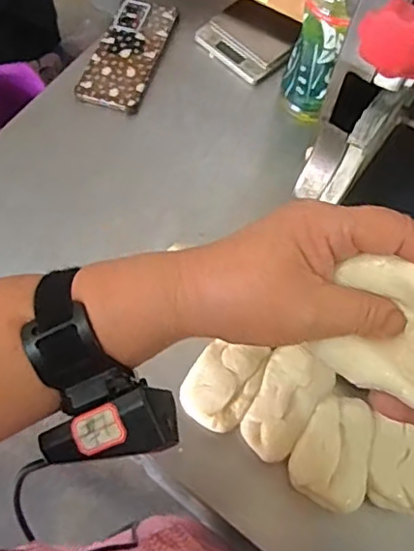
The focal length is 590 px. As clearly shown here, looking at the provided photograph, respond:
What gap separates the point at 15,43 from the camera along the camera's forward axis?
0.89 m

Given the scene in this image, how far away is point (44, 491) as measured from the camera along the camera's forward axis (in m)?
1.29

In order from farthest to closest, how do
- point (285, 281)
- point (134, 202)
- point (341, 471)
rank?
point (134, 202), point (341, 471), point (285, 281)

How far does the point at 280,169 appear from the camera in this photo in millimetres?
653

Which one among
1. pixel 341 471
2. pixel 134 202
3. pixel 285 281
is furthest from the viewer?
pixel 134 202

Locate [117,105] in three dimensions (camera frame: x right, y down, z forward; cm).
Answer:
(-10.6, -20.1, 67.0)

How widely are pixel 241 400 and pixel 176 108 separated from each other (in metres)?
0.35

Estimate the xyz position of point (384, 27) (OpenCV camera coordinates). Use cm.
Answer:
(9.5, -13.4, 31.8)

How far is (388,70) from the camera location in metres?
0.34

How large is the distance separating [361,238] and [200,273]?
0.245 ft

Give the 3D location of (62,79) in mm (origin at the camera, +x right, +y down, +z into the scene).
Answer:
(-176, -239, 684)

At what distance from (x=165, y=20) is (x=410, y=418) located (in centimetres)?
58.6

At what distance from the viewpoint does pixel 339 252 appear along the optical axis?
27.6 cm

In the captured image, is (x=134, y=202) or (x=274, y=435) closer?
(x=274, y=435)

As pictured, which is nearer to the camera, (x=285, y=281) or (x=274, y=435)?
(x=285, y=281)

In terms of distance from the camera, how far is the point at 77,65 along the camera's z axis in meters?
0.69

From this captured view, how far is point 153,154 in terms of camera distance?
659mm

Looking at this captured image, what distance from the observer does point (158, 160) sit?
0.66 meters

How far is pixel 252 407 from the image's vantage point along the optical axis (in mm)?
522

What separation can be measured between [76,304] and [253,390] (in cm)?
27.1

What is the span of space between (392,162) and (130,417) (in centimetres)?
46.1

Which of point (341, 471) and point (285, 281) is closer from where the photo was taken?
point (285, 281)

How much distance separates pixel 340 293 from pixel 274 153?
0.42m
